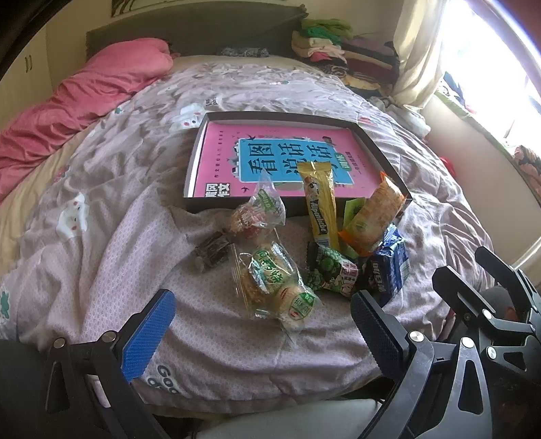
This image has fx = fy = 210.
Prompt: Find the distance between the orange pack at [375, 209] and the camera. In m, please. Use a full sentence.
Response: The range from the camera to the orange pack at [375, 209] is 0.208 meters.

Prompt: Give the pixel coordinates of a shallow dark box.
Response: [193, 161]

